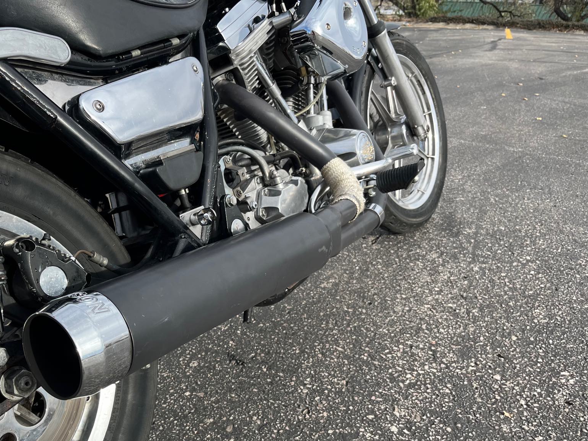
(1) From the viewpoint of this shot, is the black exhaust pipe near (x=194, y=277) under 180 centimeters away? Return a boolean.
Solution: True
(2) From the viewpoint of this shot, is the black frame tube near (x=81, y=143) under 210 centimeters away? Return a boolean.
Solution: True
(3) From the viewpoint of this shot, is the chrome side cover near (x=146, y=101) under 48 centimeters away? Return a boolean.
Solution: False
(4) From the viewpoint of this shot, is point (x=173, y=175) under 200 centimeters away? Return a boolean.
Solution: True
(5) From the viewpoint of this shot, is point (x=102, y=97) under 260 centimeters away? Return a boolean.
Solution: True
